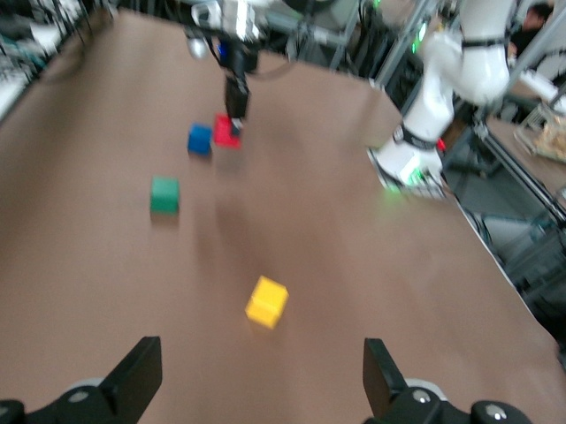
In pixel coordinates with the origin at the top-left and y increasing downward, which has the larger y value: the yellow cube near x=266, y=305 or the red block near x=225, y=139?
The yellow cube.
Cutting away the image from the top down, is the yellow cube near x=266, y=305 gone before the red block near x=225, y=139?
No.
